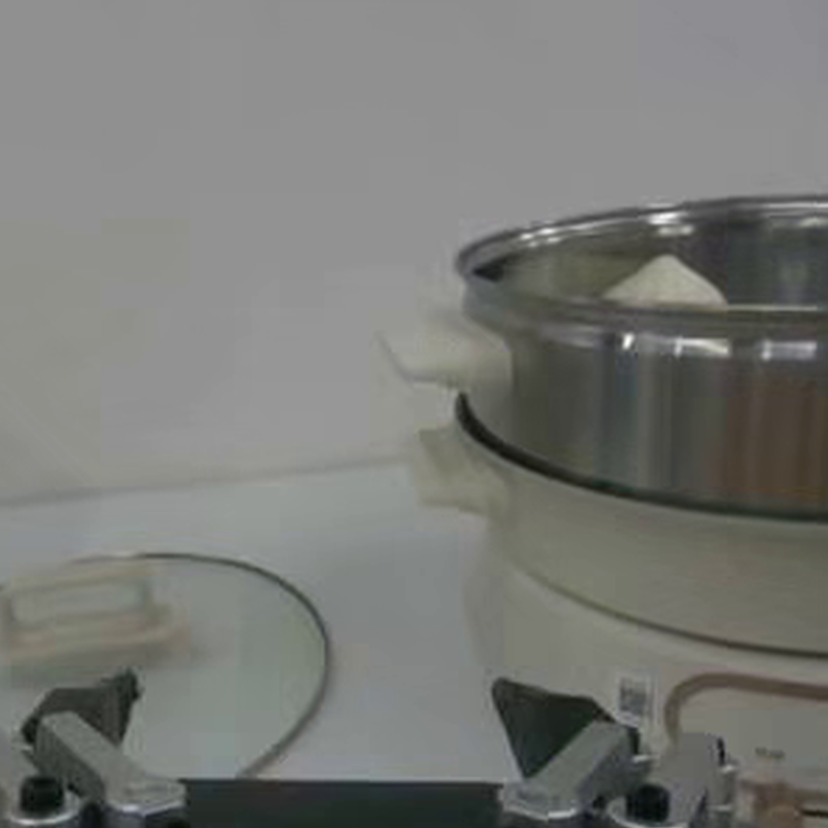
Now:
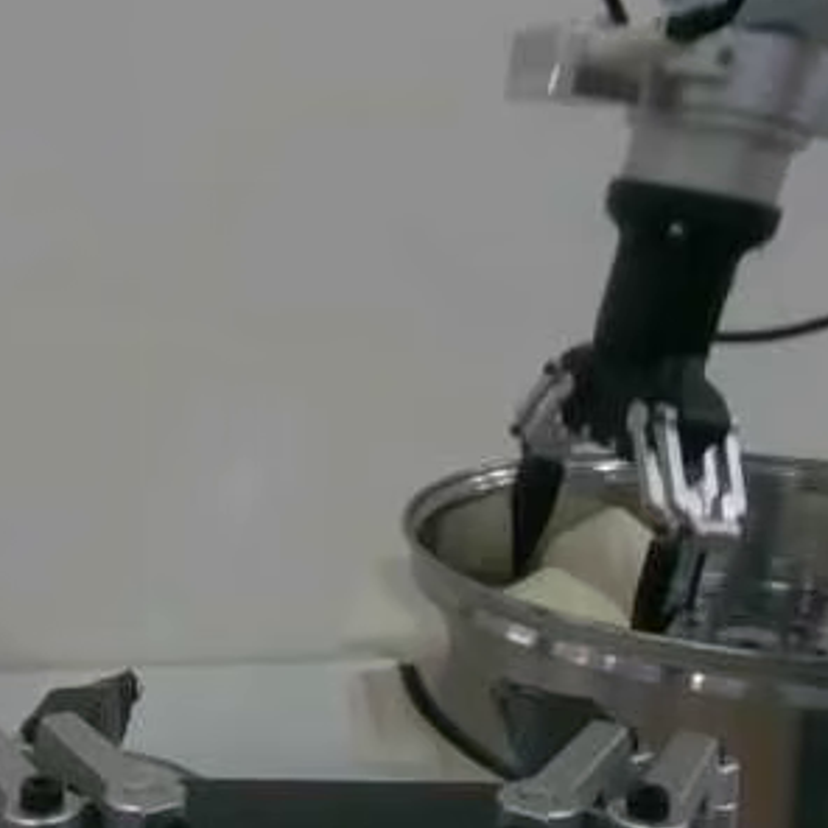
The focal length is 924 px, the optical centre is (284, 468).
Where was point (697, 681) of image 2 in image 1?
[768, 349]
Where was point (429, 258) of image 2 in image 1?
[453, 36]
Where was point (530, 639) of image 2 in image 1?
[597, 340]
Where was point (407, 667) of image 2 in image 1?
[465, 403]
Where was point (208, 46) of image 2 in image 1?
out of view
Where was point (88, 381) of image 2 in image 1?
[111, 197]
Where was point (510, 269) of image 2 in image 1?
[539, 42]
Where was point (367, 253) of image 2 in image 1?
[389, 35]
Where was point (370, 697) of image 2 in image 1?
[426, 447]
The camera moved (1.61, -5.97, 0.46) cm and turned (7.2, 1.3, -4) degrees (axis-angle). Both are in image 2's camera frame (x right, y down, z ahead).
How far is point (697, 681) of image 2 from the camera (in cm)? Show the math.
Same point in image 1: (768, 349)
Lens distortion: small
Without the rotation = (768, 349) rotated by (-7.2, -1.3, 4) degrees = (742, 499)
Parallax in y = 499 - 681 = -182 px
Pixels from centre = 499 - 468 = 31 px
Depth = (focal length * move down - pixels from centre * move ahead) / parallax = (924 * (-5.97) - 31 * 0.46) / (-182) = (-5516.28 - 14.26) / (-182) = -5530.54 / (-182) = 30.4 cm
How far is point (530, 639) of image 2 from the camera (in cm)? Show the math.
Same point in image 1: (597, 340)
Lens distortion: small
Without the rotation = (597, 340) rotated by (-7.2, -1.3, 4) degrees = (575, 478)
Parallax in y = 478 - 639 = -161 px
Pixels from centre = 478 - 468 = 10 px
Depth = (focal length * move down - pixels from centre * move ahead) / parallax = (924 * (-5.97) - 10 * 0.46) / (-161) = (-5516.28 - 4.6) / (-161) = -5520.88 / (-161) = 34.3 cm
